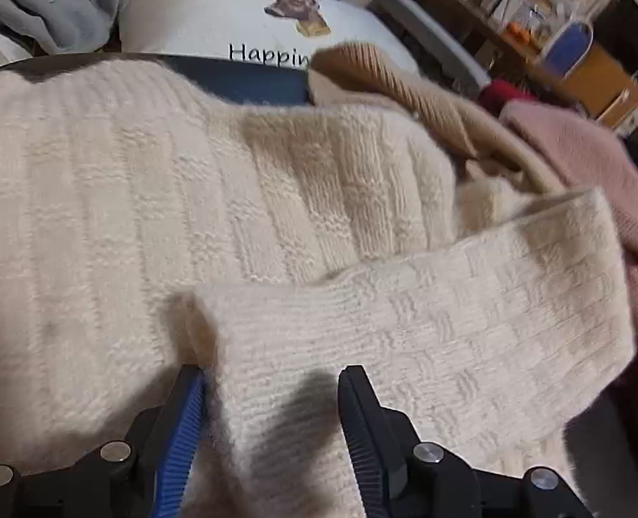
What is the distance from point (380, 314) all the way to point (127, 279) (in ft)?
0.31

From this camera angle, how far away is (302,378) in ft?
0.41

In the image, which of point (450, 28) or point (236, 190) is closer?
point (236, 190)

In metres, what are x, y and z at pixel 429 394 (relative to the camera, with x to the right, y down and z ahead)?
(0.044, 0.052, 0.145)

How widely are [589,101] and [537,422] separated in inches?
83.47

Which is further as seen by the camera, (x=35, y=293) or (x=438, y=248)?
(x=438, y=248)

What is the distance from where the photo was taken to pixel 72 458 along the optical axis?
0.282ft

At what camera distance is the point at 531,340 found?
0.584 feet

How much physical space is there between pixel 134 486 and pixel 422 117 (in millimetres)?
262

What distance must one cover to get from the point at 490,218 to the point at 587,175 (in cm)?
16.4

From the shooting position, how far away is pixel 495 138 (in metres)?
0.26

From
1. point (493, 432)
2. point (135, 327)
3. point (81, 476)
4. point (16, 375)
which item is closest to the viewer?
point (81, 476)

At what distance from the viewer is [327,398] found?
12.5 centimetres

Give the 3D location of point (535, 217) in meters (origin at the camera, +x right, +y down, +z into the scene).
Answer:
(0.123, -0.024, 0.203)

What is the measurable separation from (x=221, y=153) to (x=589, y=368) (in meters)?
0.22

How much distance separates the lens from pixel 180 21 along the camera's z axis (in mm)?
420

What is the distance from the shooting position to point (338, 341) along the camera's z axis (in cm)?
13.9

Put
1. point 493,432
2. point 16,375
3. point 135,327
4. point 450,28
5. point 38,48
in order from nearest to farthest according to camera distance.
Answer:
point 16,375 < point 135,327 < point 493,432 < point 38,48 < point 450,28

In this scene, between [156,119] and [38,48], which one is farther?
[38,48]

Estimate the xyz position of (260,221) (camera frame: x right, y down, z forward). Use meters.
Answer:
(-0.023, -0.015, 0.158)

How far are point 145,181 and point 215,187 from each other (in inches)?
1.12

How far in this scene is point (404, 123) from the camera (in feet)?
0.60

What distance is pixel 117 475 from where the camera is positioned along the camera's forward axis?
64 millimetres
